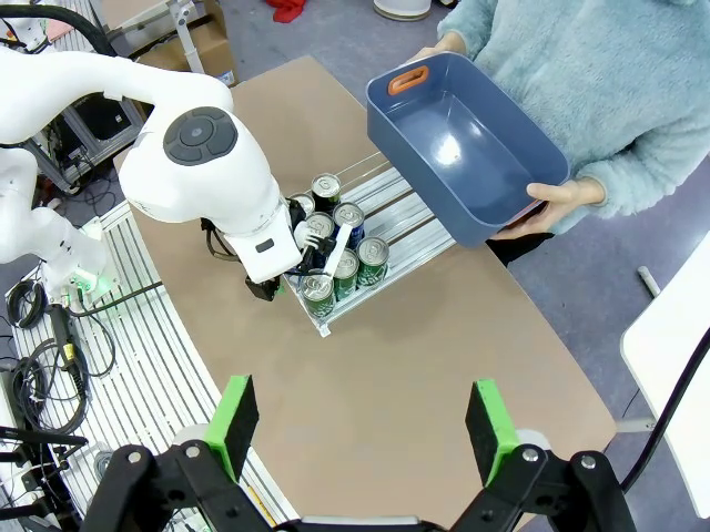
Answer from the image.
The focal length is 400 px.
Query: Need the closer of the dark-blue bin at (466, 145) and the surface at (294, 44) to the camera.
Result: The dark-blue bin at (466, 145)
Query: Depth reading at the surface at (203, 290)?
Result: About 749 mm
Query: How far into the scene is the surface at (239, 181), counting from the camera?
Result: About 353 mm
